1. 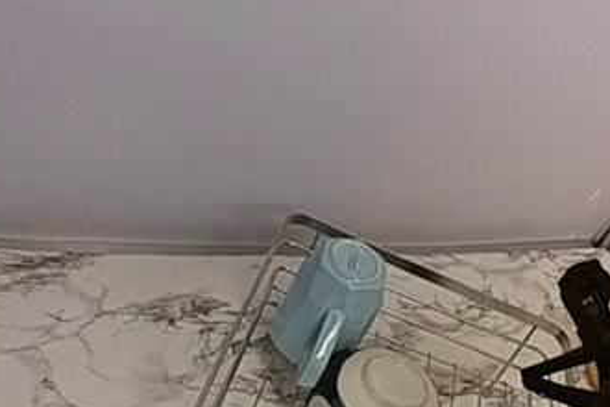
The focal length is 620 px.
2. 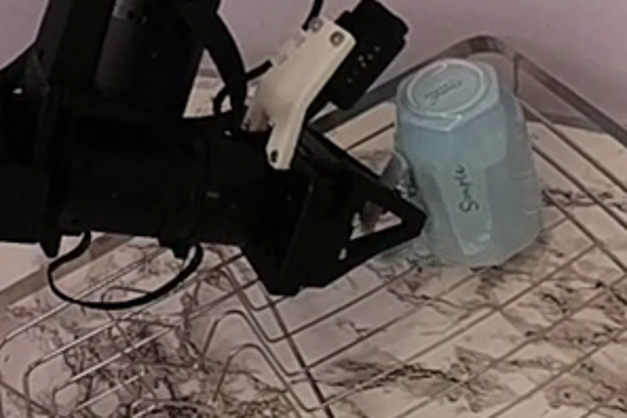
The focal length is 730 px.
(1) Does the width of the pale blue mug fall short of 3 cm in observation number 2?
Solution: nope
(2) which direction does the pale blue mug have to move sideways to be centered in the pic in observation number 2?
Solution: left
